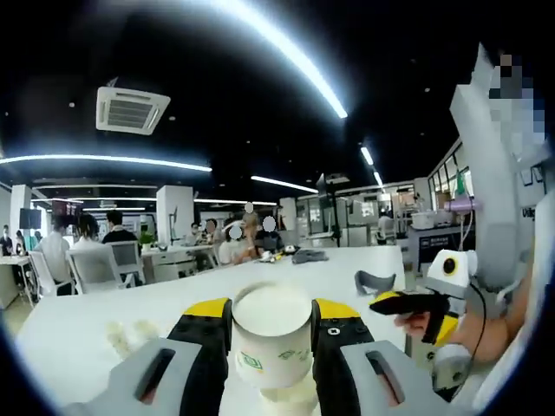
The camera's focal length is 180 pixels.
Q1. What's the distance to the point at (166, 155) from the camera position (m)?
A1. 3.24

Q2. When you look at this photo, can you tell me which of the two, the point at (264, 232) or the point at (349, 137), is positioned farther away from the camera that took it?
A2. point at (349, 137)

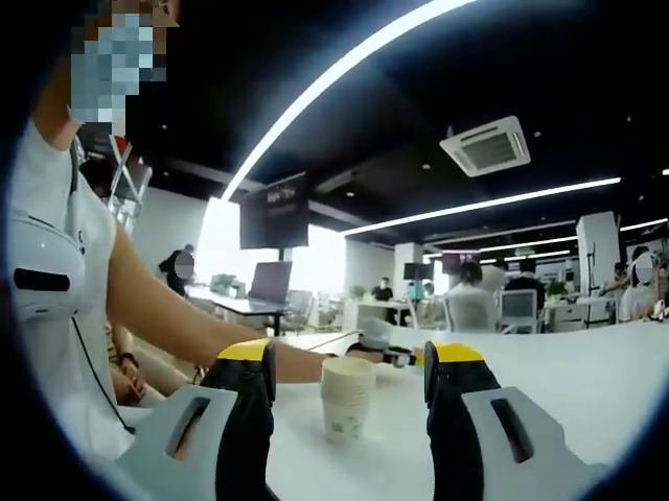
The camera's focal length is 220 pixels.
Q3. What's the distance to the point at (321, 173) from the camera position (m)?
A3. 4.08

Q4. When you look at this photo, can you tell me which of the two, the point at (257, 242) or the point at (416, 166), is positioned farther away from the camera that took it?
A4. point at (416, 166)

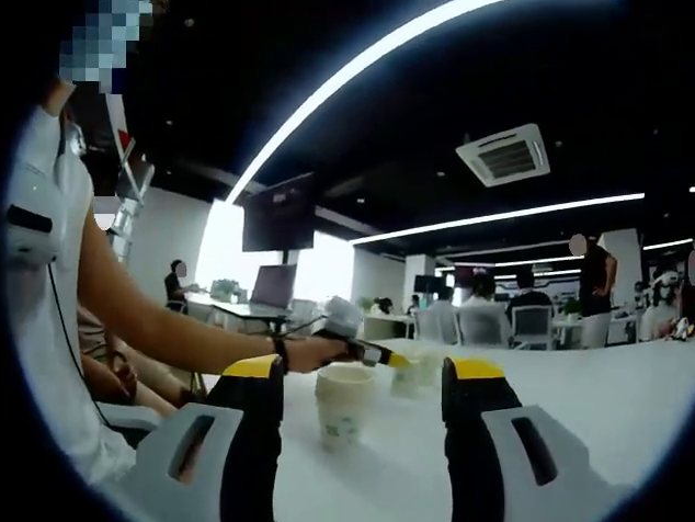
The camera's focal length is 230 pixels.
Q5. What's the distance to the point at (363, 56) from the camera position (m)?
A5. 1.23

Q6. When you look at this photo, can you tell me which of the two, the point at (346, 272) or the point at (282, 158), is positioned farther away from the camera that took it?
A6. point at (346, 272)

